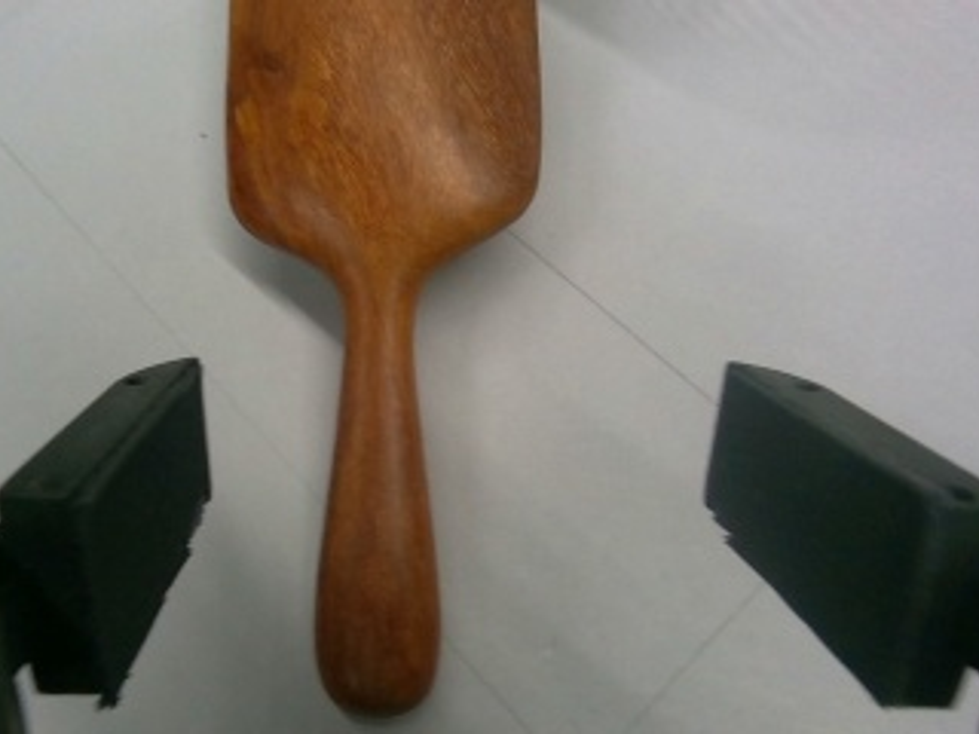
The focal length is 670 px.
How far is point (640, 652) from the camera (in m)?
0.16
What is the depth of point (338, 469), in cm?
15.6
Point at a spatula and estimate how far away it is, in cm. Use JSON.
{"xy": [387, 99], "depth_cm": 16.3}
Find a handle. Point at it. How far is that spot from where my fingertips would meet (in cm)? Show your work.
Where the fingertips would meet: at (449, 405), depth: about 11.2 cm
Handle: at (377, 582), depth: about 14.8 cm
Forward = object depth - fingertip depth = 14.8 - 11.2 = 3.6 cm
Right of the fingertips: about -1.3 cm
Down from the fingertips: about 4.2 cm
Straight-line distance = sqrt(forward^2 + right^2 + down^2) = sqrt(3.6^2 + (-1.3)^2 + 4.2^2) = 5.7 cm
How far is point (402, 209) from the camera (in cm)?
16.0
